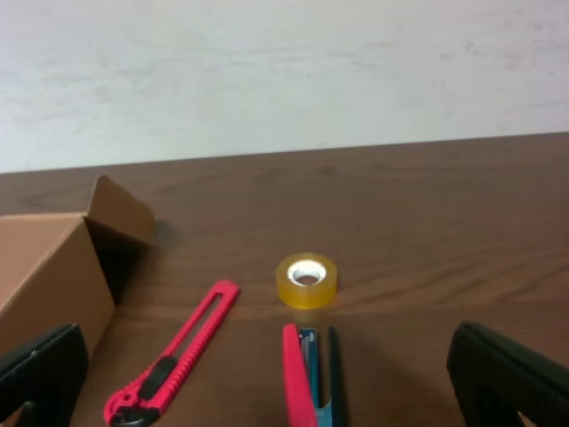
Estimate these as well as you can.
Looking at this photo, what's the depth of the spot at (x=248, y=237)? Tell me briefly.
Maybe 42.5 centimetres.
The spot at (x=55, y=95) is how far from the camera? Answer in a sentence.
The spot at (x=55, y=95) sits about 54.6 centimetres away.
What distance is the spot at (x=196, y=324) from the camera at? Tell me briefly.
About 32.0 centimetres.
The spot at (x=331, y=216) or the spot at (x=33, y=134), farther from camera? Tell me briefly.
the spot at (x=33, y=134)
Of the two, the spot at (x=43, y=224) and the spot at (x=244, y=193), which one is farther back? Answer in a sentence.
The spot at (x=244, y=193), it's more distant.
